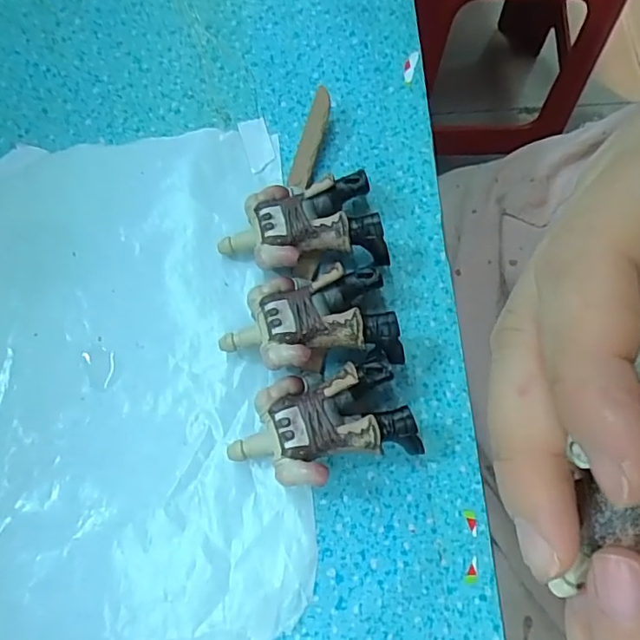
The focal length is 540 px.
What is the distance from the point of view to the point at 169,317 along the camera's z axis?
0.654ft

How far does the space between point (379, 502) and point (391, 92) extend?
16.8cm

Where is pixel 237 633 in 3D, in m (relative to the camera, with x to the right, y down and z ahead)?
(-0.026, 0.098, 0.169)

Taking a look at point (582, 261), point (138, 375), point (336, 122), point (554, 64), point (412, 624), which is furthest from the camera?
point (554, 64)

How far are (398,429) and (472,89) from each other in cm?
108.7

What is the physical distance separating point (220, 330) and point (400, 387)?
0.069m

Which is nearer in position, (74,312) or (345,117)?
(74,312)

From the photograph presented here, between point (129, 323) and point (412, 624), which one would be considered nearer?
point (412, 624)

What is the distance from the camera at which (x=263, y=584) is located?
0.174 meters

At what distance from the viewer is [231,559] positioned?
6.94 inches

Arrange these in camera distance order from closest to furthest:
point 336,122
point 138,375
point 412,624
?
point 412,624
point 138,375
point 336,122

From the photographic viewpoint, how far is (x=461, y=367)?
0.197 meters

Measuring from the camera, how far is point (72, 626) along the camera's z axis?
166 mm

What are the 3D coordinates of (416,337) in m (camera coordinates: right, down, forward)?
(0.036, 0.007, 0.201)

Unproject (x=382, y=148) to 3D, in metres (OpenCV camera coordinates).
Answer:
(0.026, -0.071, 0.225)

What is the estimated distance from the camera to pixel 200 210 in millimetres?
212

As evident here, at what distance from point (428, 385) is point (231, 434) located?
0.073 meters

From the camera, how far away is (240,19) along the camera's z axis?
239 millimetres

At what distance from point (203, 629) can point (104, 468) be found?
0.200 feet

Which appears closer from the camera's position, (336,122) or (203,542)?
(203,542)

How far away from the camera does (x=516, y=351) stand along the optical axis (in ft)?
0.367

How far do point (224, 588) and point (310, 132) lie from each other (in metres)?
0.169

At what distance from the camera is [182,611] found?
0.169 metres
